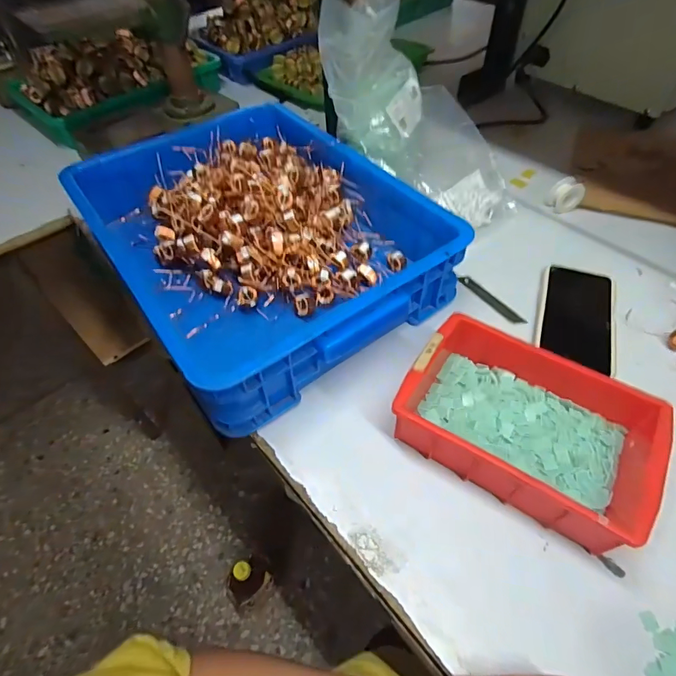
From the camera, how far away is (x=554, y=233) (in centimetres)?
57.4

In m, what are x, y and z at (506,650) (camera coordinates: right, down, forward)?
(0.121, 0.225, 0.300)

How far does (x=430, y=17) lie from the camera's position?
1.23m

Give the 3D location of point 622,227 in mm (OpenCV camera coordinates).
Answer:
(396, -154, 578)

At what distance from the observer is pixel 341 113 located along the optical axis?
0.55 m

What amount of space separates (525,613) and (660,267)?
460 millimetres

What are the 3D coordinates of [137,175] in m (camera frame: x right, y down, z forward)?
(-0.298, -0.243, 0.619)

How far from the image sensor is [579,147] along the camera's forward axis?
2.367ft

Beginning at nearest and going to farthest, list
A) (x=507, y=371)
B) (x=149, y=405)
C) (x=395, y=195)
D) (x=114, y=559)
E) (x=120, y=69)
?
(x=507, y=371) → (x=395, y=195) → (x=120, y=69) → (x=114, y=559) → (x=149, y=405)

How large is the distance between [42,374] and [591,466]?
1.44 metres

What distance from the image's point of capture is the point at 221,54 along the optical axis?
87.5 centimetres

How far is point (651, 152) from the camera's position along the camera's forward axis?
0.68 meters

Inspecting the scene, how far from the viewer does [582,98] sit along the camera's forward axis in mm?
777

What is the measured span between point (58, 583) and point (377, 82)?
121.0 centimetres

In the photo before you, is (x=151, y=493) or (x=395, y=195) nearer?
(x=395, y=195)

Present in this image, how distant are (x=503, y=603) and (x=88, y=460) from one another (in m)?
1.19

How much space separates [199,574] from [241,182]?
35.19 inches

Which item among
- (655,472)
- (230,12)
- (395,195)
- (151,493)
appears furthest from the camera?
(151,493)

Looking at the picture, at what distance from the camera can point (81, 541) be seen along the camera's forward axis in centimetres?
100.7

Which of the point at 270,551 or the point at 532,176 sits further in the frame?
the point at 270,551

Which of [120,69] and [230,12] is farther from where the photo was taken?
[230,12]

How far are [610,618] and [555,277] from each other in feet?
1.22

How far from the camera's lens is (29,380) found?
1.24 metres
